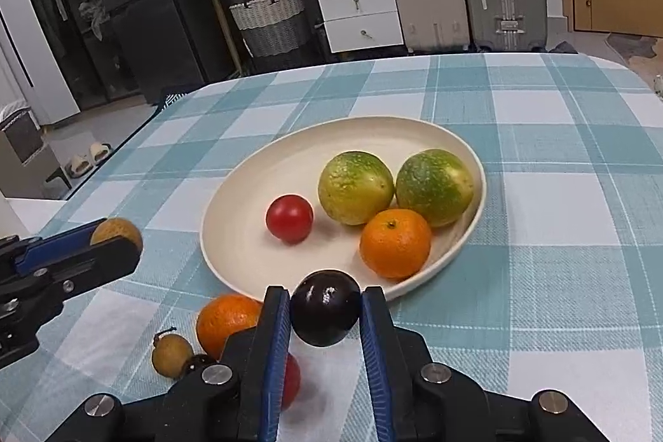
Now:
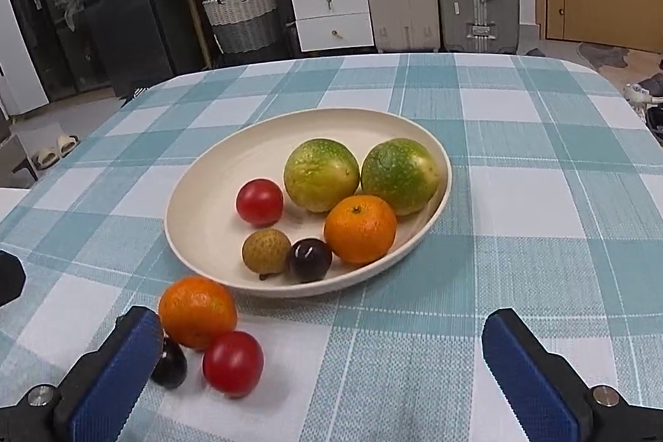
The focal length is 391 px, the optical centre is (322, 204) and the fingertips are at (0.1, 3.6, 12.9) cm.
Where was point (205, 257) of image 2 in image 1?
[240, 272]
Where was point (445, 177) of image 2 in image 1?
[479, 186]
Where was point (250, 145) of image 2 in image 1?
[283, 156]
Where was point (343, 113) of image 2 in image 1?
[375, 122]
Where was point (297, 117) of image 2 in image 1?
[329, 127]
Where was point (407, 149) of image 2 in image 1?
[441, 161]
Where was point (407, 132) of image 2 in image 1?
[440, 141]
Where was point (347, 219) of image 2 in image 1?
[382, 234]
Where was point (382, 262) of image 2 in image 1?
[419, 277]
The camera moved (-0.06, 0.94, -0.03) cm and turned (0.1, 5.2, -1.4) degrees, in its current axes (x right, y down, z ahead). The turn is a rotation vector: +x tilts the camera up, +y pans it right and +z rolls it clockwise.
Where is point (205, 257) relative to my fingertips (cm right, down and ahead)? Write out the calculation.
Same point in image 1: (240, 272)
Lens distortion: small
With the camera's turn undone = (240, 272) rotated by (-0.1, -5.2, 1.4) degrees = (200, 272)
Shift in y = 272 − 257 = 15 px
Pixels from centre = 272 − 204 = 68 px
Depth = (focal length × move down − pixels from centre × move ahead) ÷ shift = (391 × 0.94 − 68 × (-0.03)) ÷ 15 = (367.54 − (-2.04)) ÷ 15 = 369.58 ÷ 15 = 24.6 cm
Right of the camera ≈ -7.7 cm
Down from the camera ≈ 3.4 cm
Offset = (right, down, depth) − fingertips = (-7.7, 3.4, 24.6) − (0.1, 3.6, 12.9) = (-7.8, -0.2, 11.7) cm
Between the fingers? no
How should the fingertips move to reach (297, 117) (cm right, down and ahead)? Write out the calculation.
Same point in image 1: (329, 127)
Lens distortion: small
With the camera's turn undone = (329, 127) rotated by (-0.1, -5.2, 1.4) degrees = (295, 127)
Shift in y = 127 − 117 = 10 px
Pixels from centre = 127 − 204 = -77 px
Depth = (focal length × move down − pixels from centre × move ahead) ÷ shift = (391 × 0.94 − (-77) × (-0.03)) ÷ 10 = (367.54 − 2.31) ÷ 10 = 365.23 ÷ 10 = 36.5 cm
Right of the camera ≈ -2.4 cm
Down from the camera ≈ -8.3 cm
Offset = (right, down, depth) − fingertips = (-2.4, -8.3, 36.5) − (0.1, 3.6, 12.9) = (-2.5, -11.9, 23.6) cm
Between the fingers? no
